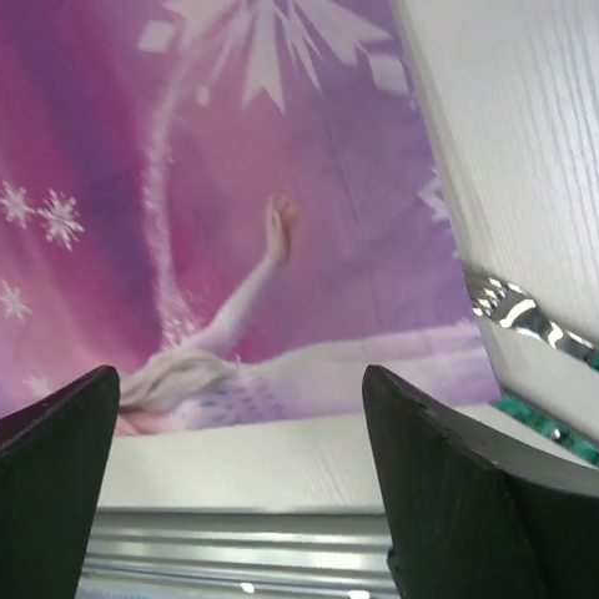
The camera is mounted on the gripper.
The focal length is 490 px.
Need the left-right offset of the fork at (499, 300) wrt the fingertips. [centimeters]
Estimate: 14.6 cm to the right.
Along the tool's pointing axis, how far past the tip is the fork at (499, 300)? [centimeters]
That'd be 10.0 cm.
